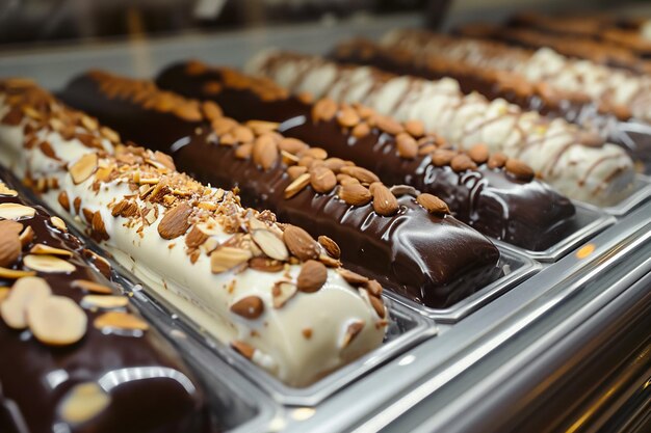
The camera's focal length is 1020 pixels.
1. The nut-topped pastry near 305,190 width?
It's about 0.070 m across.
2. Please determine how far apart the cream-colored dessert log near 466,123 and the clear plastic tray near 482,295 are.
Looks like 0.234 m.
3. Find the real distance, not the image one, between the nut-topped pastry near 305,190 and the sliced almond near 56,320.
Estimated: 0.184 m.
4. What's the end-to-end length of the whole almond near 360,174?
Roughly 0.021 m.
